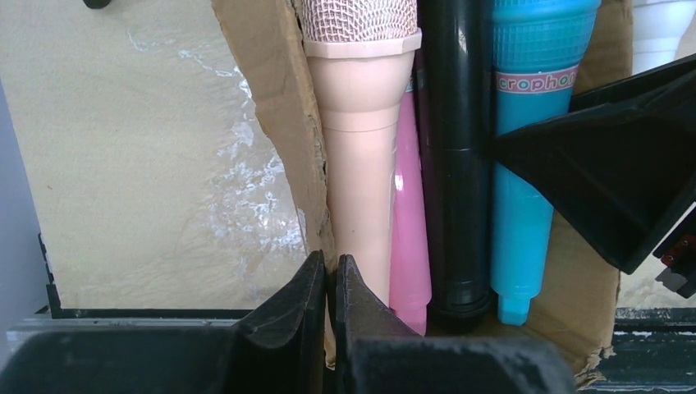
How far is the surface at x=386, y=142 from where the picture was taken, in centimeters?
The camera is 14.8 centimeters from the surface at x=386, y=142.
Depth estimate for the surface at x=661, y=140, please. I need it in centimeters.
The surface at x=661, y=140 sits about 11.9 centimeters away.
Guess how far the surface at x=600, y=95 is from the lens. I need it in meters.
Estimated at 0.159 meters.
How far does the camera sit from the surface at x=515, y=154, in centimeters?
Roughly 17.4 centimeters.
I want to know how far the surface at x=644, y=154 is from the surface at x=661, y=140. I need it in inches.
0.3 inches
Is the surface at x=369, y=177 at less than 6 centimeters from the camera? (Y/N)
N.
